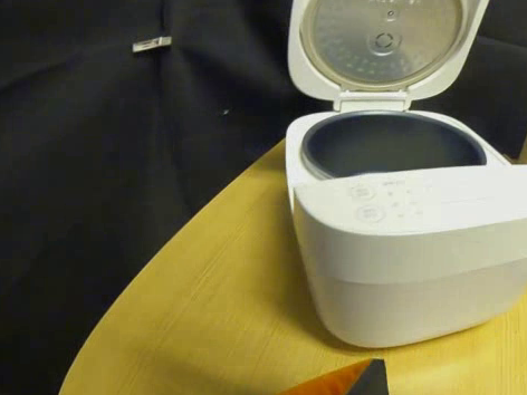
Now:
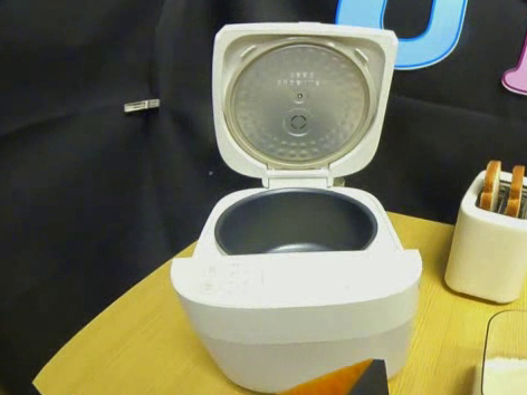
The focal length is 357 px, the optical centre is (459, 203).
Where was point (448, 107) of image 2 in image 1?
[500, 42]
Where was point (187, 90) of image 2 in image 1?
[205, 27]
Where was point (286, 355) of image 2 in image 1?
[441, 281]
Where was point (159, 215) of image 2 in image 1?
[172, 164]
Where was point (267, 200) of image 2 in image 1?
[349, 122]
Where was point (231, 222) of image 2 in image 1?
[320, 144]
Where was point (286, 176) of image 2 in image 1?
[361, 99]
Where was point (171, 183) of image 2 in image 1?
[185, 127]
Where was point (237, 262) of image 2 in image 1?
[393, 175]
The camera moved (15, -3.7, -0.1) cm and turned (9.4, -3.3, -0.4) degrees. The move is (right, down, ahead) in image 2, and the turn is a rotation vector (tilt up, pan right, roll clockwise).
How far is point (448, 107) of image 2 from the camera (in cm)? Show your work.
In image 1: (500, 42)
Lens distortion: too large to triangulate
Depth by eye ≈ 72.2 cm
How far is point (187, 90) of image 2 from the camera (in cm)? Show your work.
In image 1: (205, 27)
Lens distortion: too large to triangulate
Depth by eye ≈ 66.0 cm
